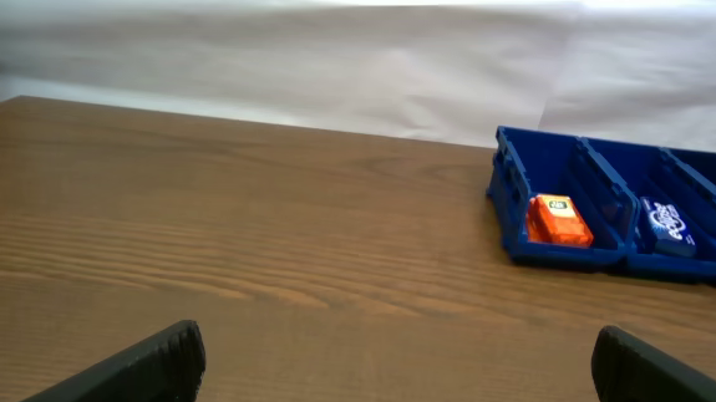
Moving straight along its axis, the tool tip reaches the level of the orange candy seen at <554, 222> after 0.264 metres.
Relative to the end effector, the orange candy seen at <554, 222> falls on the right.
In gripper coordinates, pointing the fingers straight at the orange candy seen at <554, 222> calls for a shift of 0.136 metres right and 0.111 metres down.
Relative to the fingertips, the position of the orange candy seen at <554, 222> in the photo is higher.
